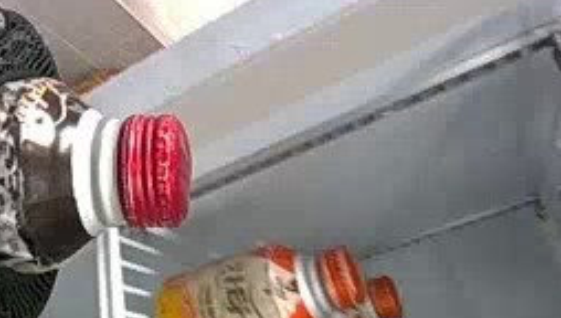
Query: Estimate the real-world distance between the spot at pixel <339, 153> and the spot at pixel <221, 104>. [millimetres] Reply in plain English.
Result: Taking depth into account, the spot at pixel <339, 153> and the spot at pixel <221, 104> are 105 mm apart.
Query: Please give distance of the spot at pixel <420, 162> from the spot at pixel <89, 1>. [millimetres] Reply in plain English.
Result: The segment joining the spot at pixel <420, 162> and the spot at pixel <89, 1> has a length of 906 mm.
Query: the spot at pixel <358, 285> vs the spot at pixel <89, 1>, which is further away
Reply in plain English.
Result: For the spot at pixel <358, 285> versus the spot at pixel <89, 1>, the deeper object is the spot at pixel <89, 1>.
